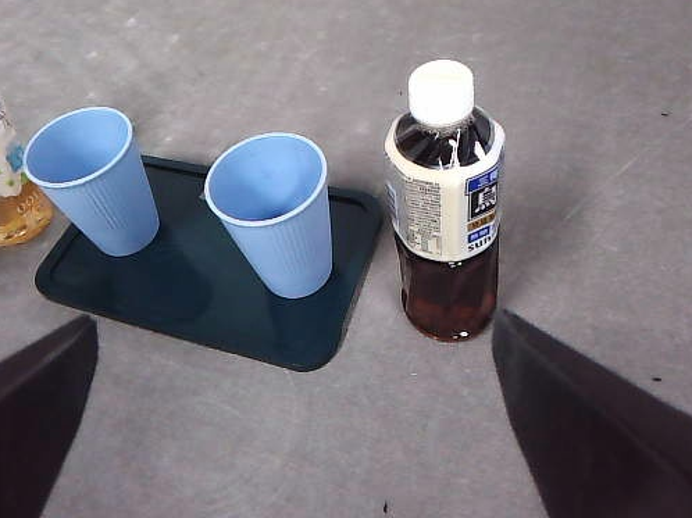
Relative to my gripper, is the tray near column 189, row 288 on the left or the right? -> left
How far does the arm still need to advance before the fingertips are even with the tray? No need to be exact. -> 33 centimeters
